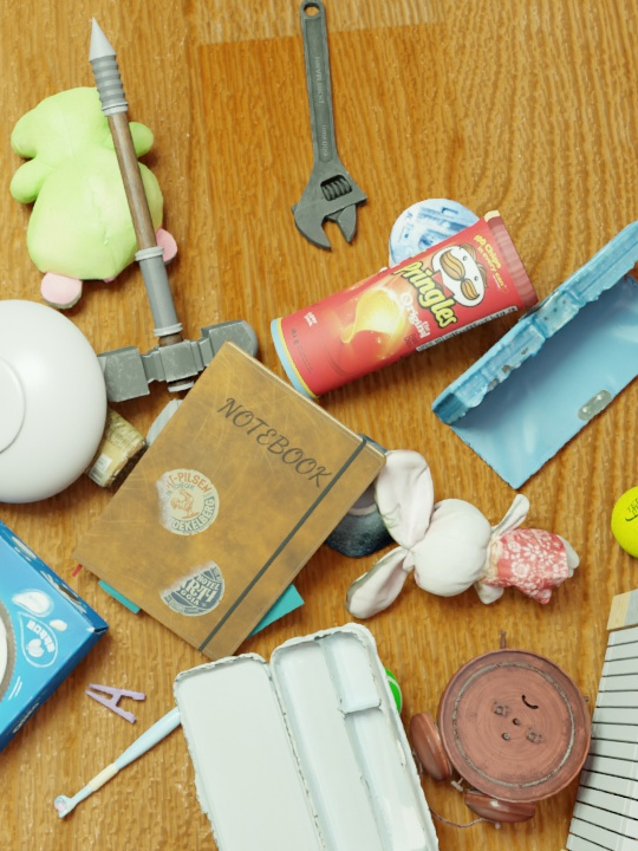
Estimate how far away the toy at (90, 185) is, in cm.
100.9
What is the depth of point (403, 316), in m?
0.893
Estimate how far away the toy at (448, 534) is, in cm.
91.3
